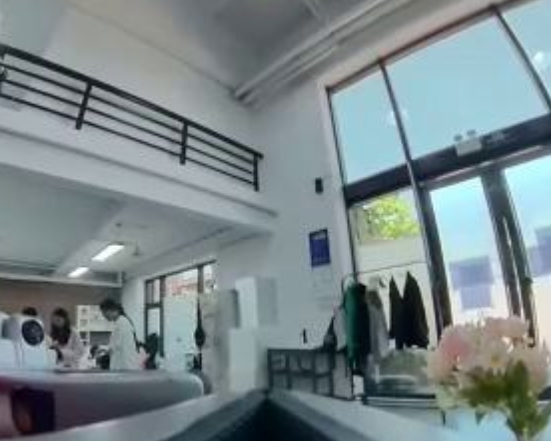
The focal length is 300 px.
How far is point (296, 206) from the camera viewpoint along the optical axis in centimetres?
390.3

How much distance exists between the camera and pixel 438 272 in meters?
2.79

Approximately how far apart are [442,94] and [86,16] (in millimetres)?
4542

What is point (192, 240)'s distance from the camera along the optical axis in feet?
16.66

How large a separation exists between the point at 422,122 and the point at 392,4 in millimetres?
1484

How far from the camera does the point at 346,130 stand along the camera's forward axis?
12.789ft

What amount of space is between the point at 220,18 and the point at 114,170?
2990mm

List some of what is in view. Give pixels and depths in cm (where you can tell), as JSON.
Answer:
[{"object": "flowers", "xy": [496, 366], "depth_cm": 26.5}, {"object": "glass doors", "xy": [530, 258]}]

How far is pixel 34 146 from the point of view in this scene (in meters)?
2.31

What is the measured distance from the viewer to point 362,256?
134.02 inches

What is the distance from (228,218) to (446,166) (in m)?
2.53

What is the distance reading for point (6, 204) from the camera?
3071 mm

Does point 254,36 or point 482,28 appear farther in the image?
point 254,36

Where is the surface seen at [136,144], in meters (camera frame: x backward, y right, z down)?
(-3.242, -1.585, -0.885)

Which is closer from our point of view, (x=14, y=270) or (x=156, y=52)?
(x=156, y=52)

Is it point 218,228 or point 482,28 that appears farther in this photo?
point 218,228

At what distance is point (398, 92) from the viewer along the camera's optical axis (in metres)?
3.50

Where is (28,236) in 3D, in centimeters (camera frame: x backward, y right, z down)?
(-408.6, -400.7, 20.6)
